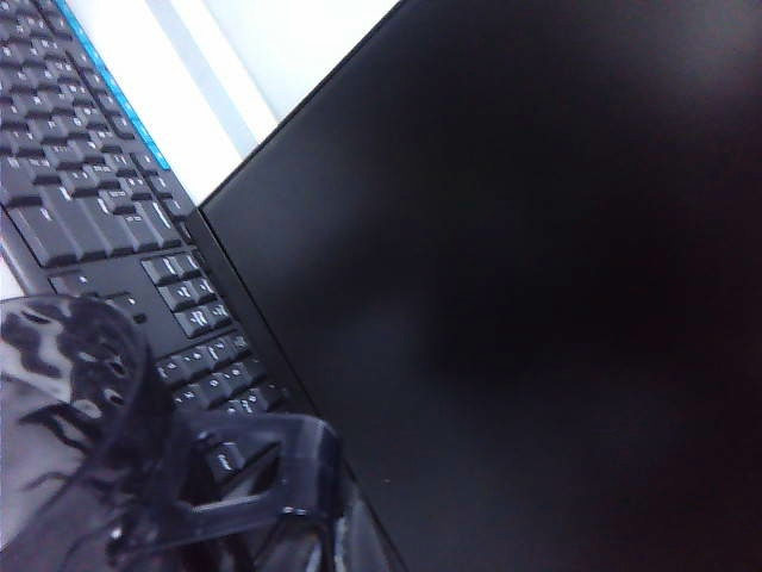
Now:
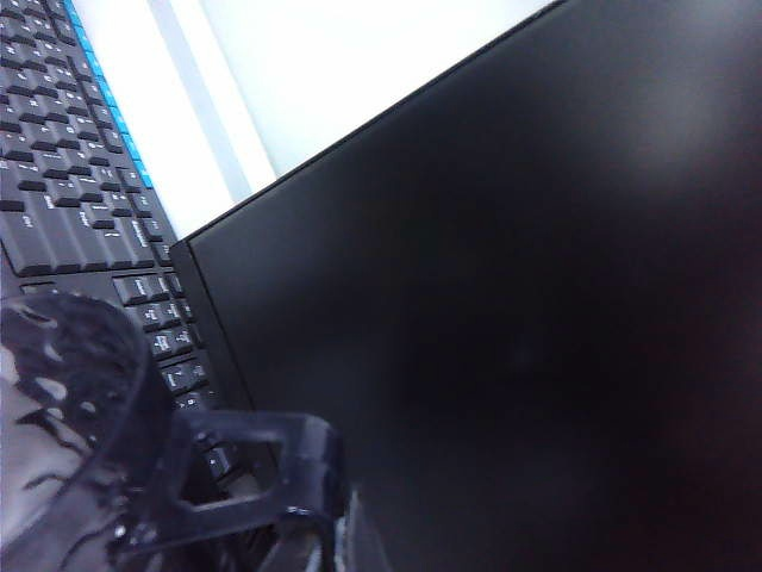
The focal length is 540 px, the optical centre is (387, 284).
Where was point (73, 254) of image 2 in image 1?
[96, 242]
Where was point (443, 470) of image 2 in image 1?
[491, 402]
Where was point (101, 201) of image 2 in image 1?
[119, 188]
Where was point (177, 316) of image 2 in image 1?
[212, 291]
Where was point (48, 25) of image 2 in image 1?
[42, 23]
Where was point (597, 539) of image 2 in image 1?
[667, 453]
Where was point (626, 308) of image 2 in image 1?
[670, 194]
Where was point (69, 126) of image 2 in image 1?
[76, 119]
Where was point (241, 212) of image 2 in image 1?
[248, 169]
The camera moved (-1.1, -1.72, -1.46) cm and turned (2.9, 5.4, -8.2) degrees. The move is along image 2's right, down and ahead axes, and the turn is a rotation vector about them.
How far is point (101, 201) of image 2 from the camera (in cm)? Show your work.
In image 1: (119, 188)
Lens distortion: small
Corrected for the turn = (119, 188) rotated by (-2.9, -5.4, 8.2) degrees = (71, 169)
Disparity in y = 169 - 201 = -32 px
Pixels from centre = 169 - 284 = -115 px
Depth = (focal length * move down - pixels from centre * move ahead) / disparity = (540 * (-1.72) - (-115) * (-1.46)) / (-32) = (-928.8 - 167.9) / (-32) = -1096.7 / (-32) = 34.3 cm
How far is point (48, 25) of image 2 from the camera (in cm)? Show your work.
In image 1: (42, 23)
Lens distortion: small
Corrected for the turn = (42, 23) rotated by (-2.9, -5.4, 8.2) degrees = (18, -11)
Disparity in y = -11 - 25 = -36 px
Pixels from centre = -11 - 284 = -295 px
Depth = (focal length * move down - pixels from centre * move ahead) / disparity = (540 * (-1.72) - (-295) * (-1.46)) / (-36) = (-928.8 - 430.7) / (-36) = -1359.5 / (-36) = 37.8 cm
